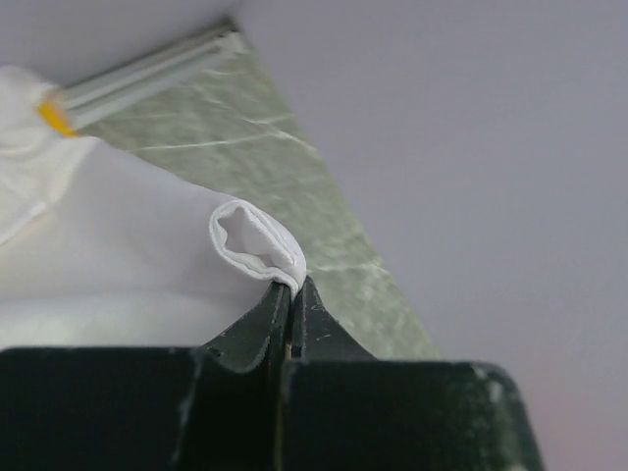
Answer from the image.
From the camera's viewpoint, the closer of point (421, 61) and point (431, 199) is point (421, 61).
The range from the camera to point (537, 370) is sixty-seven centimetres.
Weighing point (432, 121) against point (594, 362) for camera distance, the nearer is point (432, 121).
As the crow flies, point (94, 85) to point (431, 199) is forty-seven centimetres.
In this photo, of point (43, 47) and point (94, 85), the more distant one is point (94, 85).
The estimated distance from point (432, 121) to point (594, 362) is forty-six centimetres.
